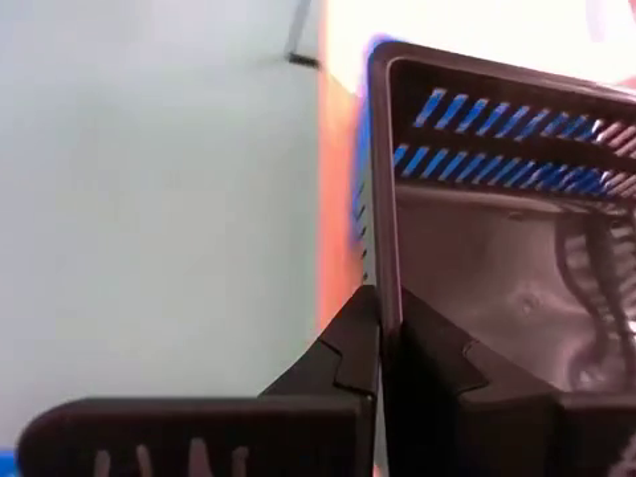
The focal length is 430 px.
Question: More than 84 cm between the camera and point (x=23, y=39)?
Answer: no

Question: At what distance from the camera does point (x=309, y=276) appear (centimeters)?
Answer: 39.8 cm

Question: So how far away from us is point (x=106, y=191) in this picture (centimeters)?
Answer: 38.0 cm

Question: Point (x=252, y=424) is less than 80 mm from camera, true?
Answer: yes

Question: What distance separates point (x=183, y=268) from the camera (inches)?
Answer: 14.7 in

